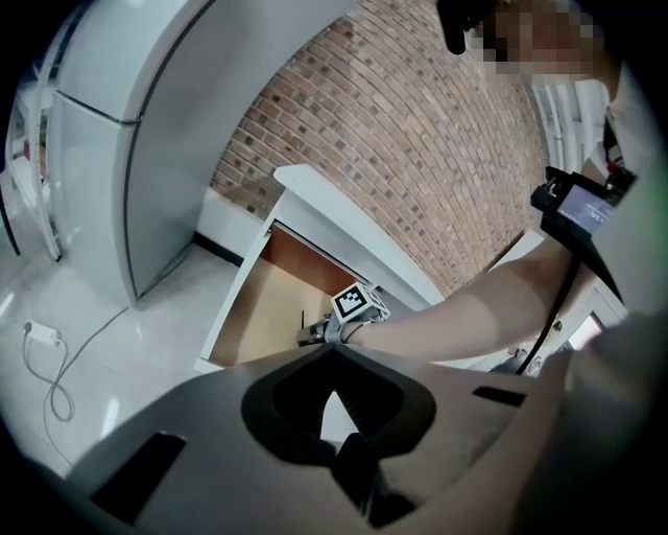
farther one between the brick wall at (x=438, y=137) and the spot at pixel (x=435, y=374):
The brick wall at (x=438, y=137).
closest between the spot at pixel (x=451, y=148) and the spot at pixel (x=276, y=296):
The spot at pixel (x=276, y=296).
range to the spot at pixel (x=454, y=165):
27.9 in.
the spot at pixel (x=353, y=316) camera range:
9.8 in.
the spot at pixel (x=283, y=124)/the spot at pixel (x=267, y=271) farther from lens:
The spot at pixel (x=283, y=124).
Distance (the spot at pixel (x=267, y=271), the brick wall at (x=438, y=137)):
41.9 in.
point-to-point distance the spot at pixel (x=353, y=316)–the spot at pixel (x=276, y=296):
8.8 in.
